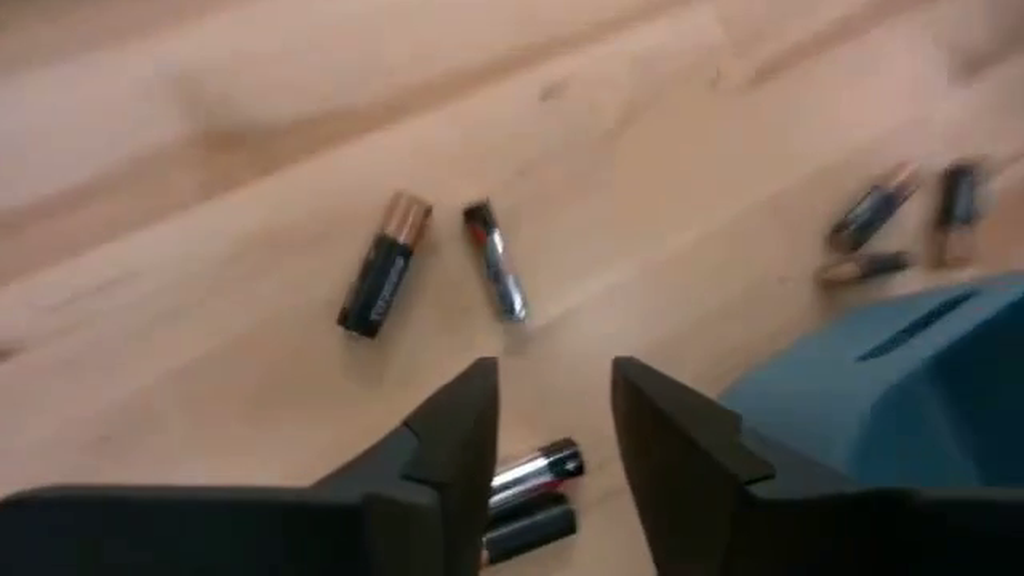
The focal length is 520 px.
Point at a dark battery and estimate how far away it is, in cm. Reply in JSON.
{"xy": [407, 215], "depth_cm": 17.5}
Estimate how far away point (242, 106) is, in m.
0.174
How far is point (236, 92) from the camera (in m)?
0.174
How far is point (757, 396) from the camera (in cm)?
17.1
